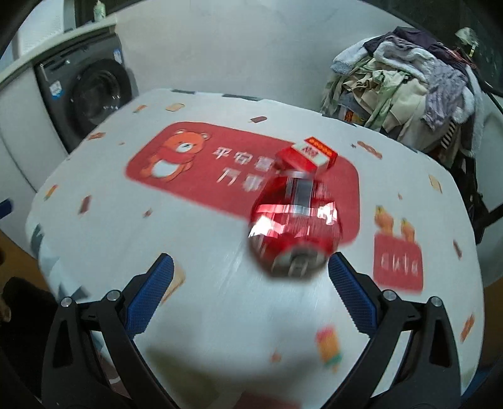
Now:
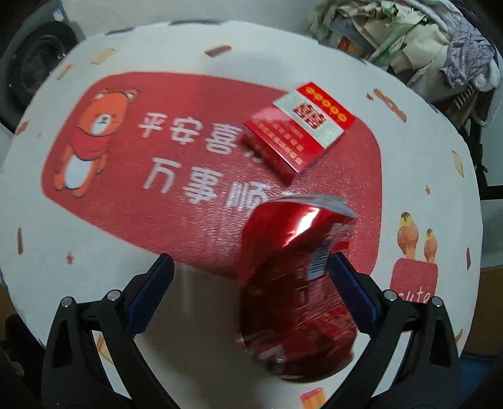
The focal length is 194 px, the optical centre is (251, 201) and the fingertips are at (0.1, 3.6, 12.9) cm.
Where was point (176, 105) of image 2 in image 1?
[236, 145]
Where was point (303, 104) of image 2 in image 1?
[307, 147]
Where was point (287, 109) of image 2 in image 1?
[298, 149]
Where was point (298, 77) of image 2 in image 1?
[306, 135]
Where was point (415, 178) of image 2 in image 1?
[387, 189]
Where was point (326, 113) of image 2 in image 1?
[320, 151]
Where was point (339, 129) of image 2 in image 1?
[326, 158]
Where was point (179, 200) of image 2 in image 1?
[239, 189]
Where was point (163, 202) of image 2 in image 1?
[228, 189]
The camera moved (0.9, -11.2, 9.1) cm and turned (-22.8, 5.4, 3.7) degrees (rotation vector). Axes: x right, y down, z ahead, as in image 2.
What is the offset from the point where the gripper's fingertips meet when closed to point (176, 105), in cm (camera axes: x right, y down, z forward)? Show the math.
Match in image 1: (236, 145)
Lens distortion: too large to triangulate
Depth ≈ 15.9 cm
Right of the camera ≈ -7.2 cm
Down from the camera ≈ -9.2 cm
From the fingertips = (right, down, depth) − fingertips = (-7.2, -9.2, 15.9) − (0.1, 3.6, 12.9) = (-7.3, -12.8, 3.0) cm
Would closing now pinch that exact spot? no
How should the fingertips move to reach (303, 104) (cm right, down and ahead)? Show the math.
Match in image 1: (307, 147)
Lens distortion: too large to triangulate
Depth ≈ 14.0 cm
Right of the camera ≈ 4.2 cm
Down from the camera ≈ -8.0 cm
From the fingertips = (right, down, depth) − fingertips = (4.2, -8.0, 14.0) − (0.1, 3.6, 12.9) = (4.1, -11.6, 1.1) cm
Would closing now pinch that exact spot? no
